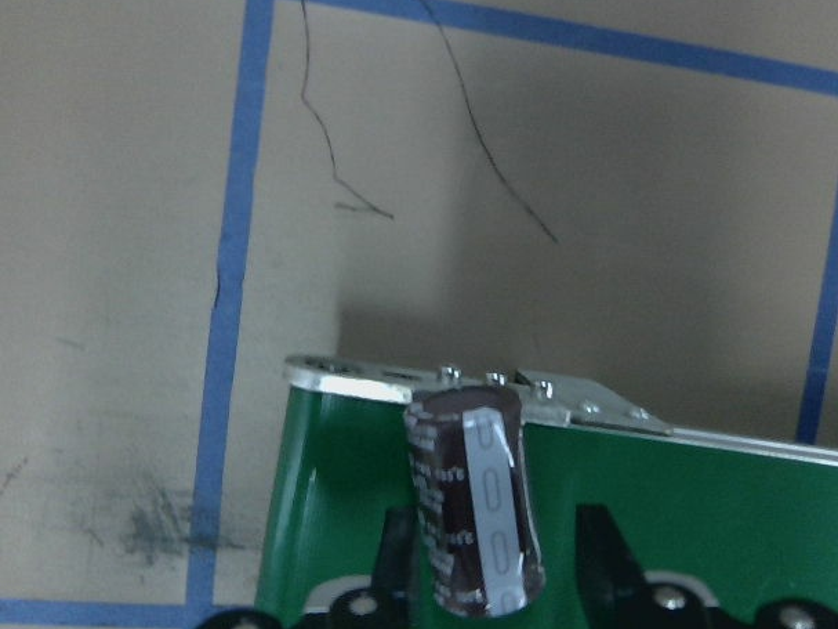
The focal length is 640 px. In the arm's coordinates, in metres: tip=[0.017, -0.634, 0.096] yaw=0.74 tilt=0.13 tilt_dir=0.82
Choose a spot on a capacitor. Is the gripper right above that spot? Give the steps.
Capacitor: pixel (464, 430)
Going straight down, the gripper lands at: (494, 544)
Offset right in the image ~ -0.007 m
Offset up in the image ~ 0.029 m
Image right, in the arm's axes = (cos(yaw), sin(yaw)) = (cos(0.74), sin(0.74)) = (0.738, 0.674)
Image up, in the arm's axes = (-sin(yaw), cos(yaw)) = (-0.674, 0.738)
Move = offset right * image right + offset up * image up = -0.007 * (0.738, 0.674) + 0.029 * (-0.674, 0.738) = (-0.025, 0.017) m
Target = tip + move = (0.017, -0.634) + (-0.025, 0.017) = (-0.008, -0.617) m
Length of the move = sqrt((-0.025)**2 + 0.017**2) = 0.030 m
Lined up (within 0.02 m)? 0.030 >= 0.02, so no
